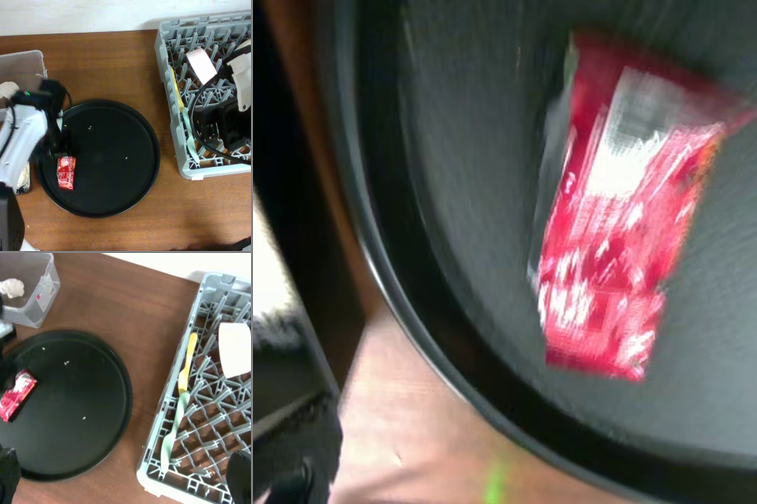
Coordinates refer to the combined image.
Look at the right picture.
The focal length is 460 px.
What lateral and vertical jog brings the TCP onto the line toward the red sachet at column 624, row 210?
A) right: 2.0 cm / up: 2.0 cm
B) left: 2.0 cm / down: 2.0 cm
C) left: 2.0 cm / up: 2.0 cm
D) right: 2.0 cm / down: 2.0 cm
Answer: A)
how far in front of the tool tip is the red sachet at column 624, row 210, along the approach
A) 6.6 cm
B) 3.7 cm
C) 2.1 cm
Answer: A)
